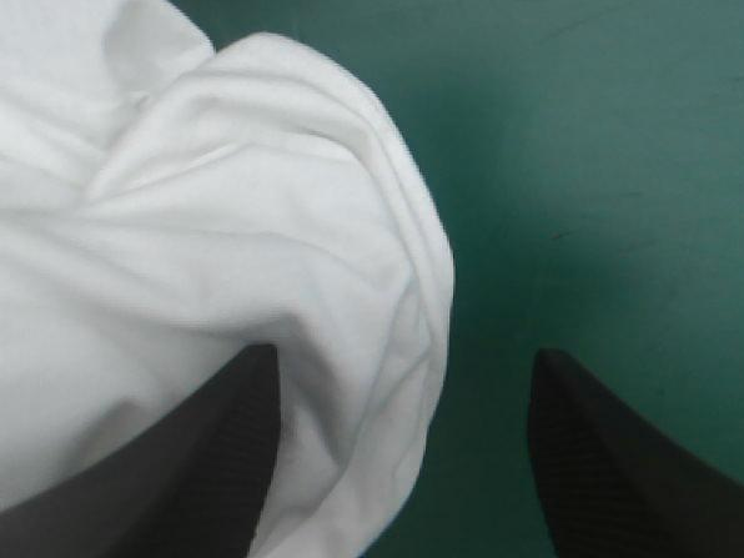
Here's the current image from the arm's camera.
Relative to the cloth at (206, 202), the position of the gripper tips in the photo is lower.
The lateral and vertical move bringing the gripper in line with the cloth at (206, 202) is 0.039 meters to the left and 0.035 meters up.
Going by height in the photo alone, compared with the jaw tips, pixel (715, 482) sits lower.
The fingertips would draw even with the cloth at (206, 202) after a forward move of 0.012 meters.
